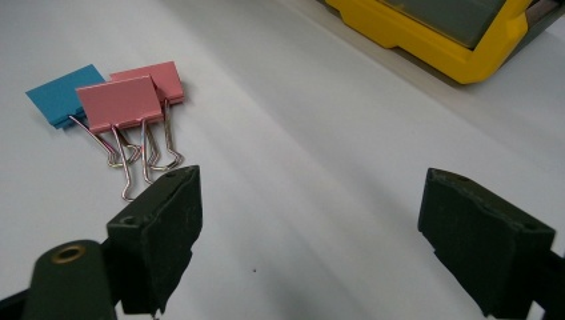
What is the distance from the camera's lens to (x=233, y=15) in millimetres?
268

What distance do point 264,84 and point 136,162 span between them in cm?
10.2

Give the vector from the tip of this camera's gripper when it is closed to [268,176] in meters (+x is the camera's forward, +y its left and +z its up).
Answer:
(0.057, 0.017, -0.003)

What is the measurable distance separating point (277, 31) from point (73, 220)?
20.7cm

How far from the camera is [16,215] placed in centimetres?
15.2

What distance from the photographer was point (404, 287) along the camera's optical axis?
136mm

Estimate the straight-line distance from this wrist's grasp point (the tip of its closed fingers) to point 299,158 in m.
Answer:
0.07

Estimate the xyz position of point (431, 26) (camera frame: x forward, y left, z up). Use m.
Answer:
(0.219, -0.113, 0.102)

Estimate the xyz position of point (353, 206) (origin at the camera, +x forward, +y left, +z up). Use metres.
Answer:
(0.159, -0.039, -0.025)

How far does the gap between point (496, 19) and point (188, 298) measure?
9.22 inches

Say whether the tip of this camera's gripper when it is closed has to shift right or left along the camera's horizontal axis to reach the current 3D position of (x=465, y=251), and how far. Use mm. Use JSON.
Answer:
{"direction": "right", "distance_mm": 40}

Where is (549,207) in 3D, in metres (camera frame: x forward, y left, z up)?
(0.160, -0.148, -0.026)

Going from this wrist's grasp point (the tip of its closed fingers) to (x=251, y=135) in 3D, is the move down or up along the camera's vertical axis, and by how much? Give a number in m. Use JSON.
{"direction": "up", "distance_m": 0.022}

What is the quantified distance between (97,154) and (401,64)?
227 millimetres

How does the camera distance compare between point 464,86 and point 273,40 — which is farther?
point 273,40

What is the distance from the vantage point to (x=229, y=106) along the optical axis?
0.661ft

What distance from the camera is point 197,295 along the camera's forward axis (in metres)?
0.13

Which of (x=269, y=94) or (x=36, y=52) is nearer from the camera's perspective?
(x=269, y=94)

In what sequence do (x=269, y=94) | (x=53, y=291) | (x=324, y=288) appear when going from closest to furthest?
(x=53, y=291) < (x=324, y=288) < (x=269, y=94)

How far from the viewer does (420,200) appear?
0.16 metres

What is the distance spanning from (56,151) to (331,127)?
0.566 feet

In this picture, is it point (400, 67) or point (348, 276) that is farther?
point (400, 67)

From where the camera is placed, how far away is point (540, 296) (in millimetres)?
61

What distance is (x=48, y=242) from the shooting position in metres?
0.14

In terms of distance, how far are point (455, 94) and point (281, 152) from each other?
13.8cm

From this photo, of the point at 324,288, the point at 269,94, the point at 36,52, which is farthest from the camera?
the point at 36,52

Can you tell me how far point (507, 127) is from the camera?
0.19 metres
